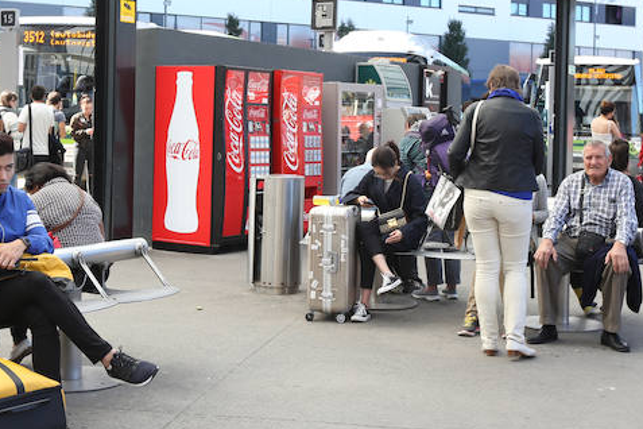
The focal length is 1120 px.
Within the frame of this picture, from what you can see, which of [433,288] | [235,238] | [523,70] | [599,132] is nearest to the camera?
[433,288]

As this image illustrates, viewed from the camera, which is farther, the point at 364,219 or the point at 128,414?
the point at 364,219

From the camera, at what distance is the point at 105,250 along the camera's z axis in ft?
21.2

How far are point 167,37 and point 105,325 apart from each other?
5318 millimetres

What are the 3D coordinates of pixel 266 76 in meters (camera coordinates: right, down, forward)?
(-0.62, -1.56, 12.62)

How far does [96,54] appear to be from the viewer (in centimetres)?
1127

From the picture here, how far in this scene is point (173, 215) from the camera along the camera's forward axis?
12153 millimetres

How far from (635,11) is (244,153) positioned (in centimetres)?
6980

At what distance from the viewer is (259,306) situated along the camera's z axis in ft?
28.8

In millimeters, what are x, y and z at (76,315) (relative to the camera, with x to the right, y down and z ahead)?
(-1214, 496, 5559)

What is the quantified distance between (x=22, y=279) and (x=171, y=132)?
22.0ft

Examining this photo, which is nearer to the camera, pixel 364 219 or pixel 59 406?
pixel 59 406

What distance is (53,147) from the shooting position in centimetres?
1370

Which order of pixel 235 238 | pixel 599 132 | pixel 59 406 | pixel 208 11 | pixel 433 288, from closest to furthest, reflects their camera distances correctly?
1. pixel 59 406
2. pixel 433 288
3. pixel 235 238
4. pixel 599 132
5. pixel 208 11

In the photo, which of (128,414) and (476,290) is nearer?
(128,414)

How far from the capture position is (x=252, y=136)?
1234 centimetres

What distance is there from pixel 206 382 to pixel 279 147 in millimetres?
6718

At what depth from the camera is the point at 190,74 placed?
11.9 meters

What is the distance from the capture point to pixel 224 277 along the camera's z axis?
10.3 m

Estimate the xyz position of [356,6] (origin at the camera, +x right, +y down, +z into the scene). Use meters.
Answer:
(1.99, -11.84, 63.45)

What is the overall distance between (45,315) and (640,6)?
79.5m

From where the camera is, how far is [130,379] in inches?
227

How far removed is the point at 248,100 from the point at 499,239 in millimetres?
5645
